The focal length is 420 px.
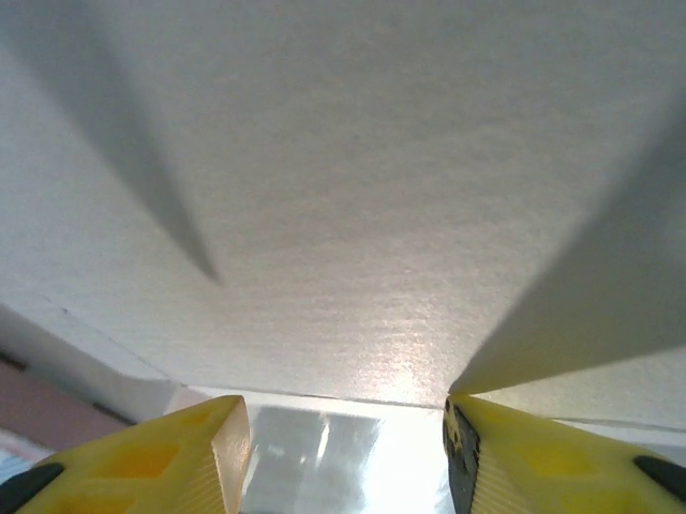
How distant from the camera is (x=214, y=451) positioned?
73mm

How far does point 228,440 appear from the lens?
0.264ft

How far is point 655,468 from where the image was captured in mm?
61

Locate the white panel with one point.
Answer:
[343,193]

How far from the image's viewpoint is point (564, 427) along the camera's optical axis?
7.3 cm

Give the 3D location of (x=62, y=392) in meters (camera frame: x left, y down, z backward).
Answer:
(0.180, 0.087, -0.272)

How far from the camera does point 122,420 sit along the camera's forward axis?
0.929ft

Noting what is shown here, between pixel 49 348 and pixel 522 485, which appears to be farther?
pixel 49 348

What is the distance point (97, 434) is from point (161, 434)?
0.25 meters

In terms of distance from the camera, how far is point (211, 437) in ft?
0.24

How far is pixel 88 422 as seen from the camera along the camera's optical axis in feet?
0.90

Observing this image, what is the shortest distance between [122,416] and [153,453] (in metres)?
0.25

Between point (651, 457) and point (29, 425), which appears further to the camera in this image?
point (29, 425)

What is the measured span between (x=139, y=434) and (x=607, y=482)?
0.07 m

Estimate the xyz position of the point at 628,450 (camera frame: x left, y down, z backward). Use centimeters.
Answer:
(-4.6, 3.0, -6.6)

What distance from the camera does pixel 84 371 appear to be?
0.23 meters

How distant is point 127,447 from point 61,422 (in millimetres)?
251
